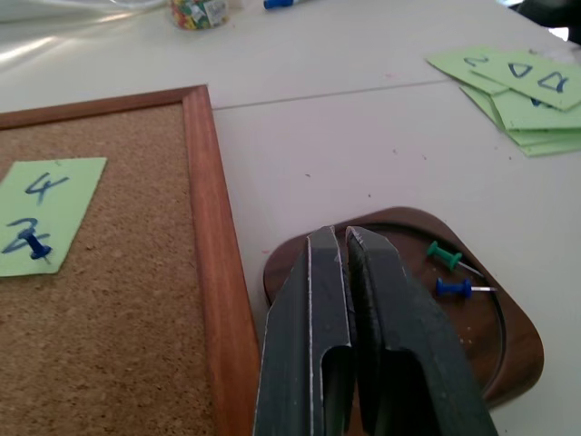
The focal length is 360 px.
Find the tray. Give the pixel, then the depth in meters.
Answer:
(517,350), 0.133 meters

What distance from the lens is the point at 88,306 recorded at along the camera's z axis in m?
0.14

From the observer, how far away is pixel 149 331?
137mm

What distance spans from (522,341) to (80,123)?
266 mm

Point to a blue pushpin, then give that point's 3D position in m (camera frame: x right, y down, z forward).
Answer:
(451, 287), at (0.071, 0.031, 0.151)

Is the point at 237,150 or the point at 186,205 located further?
the point at 237,150

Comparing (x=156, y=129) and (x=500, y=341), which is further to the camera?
(x=156, y=129)

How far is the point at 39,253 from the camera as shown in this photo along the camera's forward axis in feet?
0.53

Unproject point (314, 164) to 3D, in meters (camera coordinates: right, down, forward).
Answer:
(0.017, -0.031, 0.220)

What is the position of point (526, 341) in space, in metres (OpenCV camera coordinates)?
(0.092, 0.048, 0.135)

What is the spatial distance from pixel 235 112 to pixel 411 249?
0.526 feet

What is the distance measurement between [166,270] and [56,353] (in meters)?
0.05

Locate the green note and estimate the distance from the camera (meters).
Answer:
(40, 213), 0.177 meters

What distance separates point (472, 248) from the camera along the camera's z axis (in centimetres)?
17.7

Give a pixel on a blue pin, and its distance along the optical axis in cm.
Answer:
[34, 244], 16.0 cm

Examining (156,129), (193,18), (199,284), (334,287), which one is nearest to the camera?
(334,287)

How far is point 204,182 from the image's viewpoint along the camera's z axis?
19.0 centimetres

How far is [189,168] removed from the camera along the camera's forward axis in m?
0.20

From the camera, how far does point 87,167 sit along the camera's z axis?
20.0cm

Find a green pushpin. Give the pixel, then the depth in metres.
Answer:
(444, 255), 0.161 metres

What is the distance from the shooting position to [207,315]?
0.14 meters

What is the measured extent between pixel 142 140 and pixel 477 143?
0.711 feet
